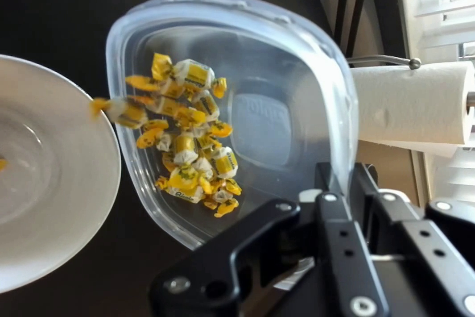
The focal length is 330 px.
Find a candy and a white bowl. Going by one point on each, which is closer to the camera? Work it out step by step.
Candy: pixel (223, 159), depth ≈ 19.4 cm
White bowl: pixel (59, 177), depth ≈ 30.8 cm
Comparison: 19.4 < 30.8
Closer: candy
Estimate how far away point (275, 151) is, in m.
0.20
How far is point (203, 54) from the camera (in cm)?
18.4
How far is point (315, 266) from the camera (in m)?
0.10
